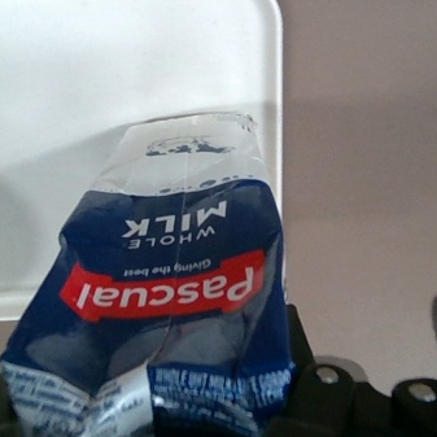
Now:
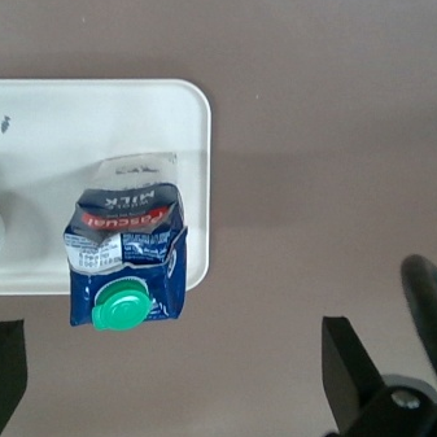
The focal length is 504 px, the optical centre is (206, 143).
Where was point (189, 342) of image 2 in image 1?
hidden
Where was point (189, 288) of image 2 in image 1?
hidden
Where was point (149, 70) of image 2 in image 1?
out of view
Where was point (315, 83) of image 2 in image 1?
out of view
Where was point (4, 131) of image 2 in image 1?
out of view
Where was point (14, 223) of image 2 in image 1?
out of view
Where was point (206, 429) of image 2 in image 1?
out of view
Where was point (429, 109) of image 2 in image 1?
out of view
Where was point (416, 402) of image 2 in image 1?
on the gripper
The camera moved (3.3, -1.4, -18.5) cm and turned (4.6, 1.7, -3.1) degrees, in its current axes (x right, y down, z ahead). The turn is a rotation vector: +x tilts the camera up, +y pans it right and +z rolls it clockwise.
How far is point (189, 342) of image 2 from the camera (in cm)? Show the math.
In image 1: hidden, so can't triangulate
Estimated depth: about 55.2 cm
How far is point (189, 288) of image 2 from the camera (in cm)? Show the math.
In image 1: hidden, so can't triangulate
Estimated depth: about 52.2 cm
